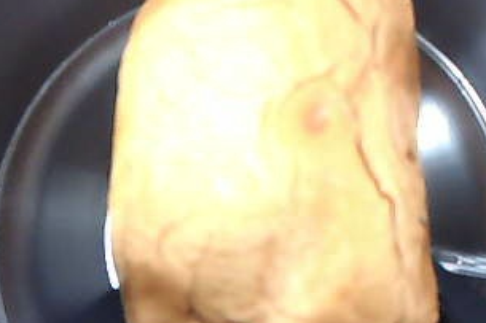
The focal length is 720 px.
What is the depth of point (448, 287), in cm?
10.6
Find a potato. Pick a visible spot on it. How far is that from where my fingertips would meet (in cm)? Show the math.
Where the fingertips would meet: pixel (291, 284), depth ~ 12.3 cm
Potato: pixel (273, 212), depth ~ 8.8 cm
Ahead = object depth - fingertip depth = 8.8 - 12.3 = -3.5 cm
Right of the fingertips ~ -0.2 cm
Down from the fingertips ~ -1.7 cm
Total distance = sqrt(ahead**2 + right**2 + down**2) = sqrt((-3.5)**2 + (-0.2)**2 + (-1.7)**2) = 3.9 cm
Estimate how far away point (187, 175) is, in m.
0.090
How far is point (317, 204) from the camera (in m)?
0.090
